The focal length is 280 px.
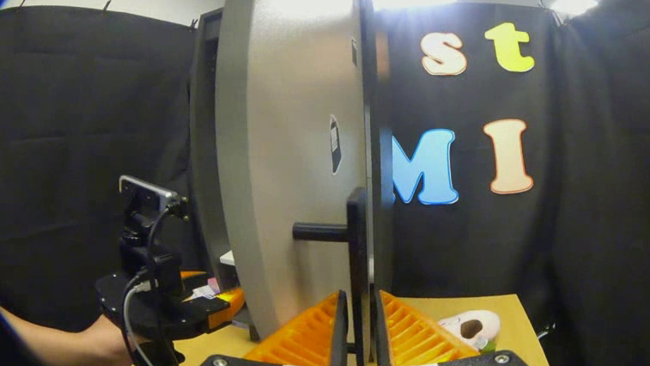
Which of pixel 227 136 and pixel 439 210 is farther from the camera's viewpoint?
pixel 439 210

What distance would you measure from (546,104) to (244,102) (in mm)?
1231

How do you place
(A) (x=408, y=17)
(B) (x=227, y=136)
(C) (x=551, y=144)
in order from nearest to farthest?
1. (B) (x=227, y=136)
2. (C) (x=551, y=144)
3. (A) (x=408, y=17)

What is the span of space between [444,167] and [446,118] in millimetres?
222

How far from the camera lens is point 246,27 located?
99mm

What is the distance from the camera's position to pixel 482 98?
3.088 ft

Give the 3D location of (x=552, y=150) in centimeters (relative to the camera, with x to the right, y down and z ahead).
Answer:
(90.0, -13.4, 81.6)

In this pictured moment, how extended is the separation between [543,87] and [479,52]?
1.102 ft

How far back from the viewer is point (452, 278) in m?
0.959

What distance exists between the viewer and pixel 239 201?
0.376 ft

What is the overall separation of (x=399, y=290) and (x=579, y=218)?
0.769 metres

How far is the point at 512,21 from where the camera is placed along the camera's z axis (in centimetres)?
87.6

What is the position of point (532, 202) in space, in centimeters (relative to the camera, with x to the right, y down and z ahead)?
(80.4, 10.0, 85.2)

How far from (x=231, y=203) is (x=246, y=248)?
2.5 cm

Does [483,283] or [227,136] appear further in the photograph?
[483,283]

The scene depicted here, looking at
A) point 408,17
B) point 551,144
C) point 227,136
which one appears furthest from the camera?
point 408,17

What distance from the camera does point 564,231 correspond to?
72.8 centimetres

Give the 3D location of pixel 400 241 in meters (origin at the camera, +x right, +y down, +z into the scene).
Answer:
(0.285, 0.260, 1.009)

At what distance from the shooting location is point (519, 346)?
436 mm

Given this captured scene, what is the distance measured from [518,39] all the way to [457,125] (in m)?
0.613

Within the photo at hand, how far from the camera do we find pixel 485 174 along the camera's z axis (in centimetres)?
93.5

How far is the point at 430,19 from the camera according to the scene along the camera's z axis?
1.030 m
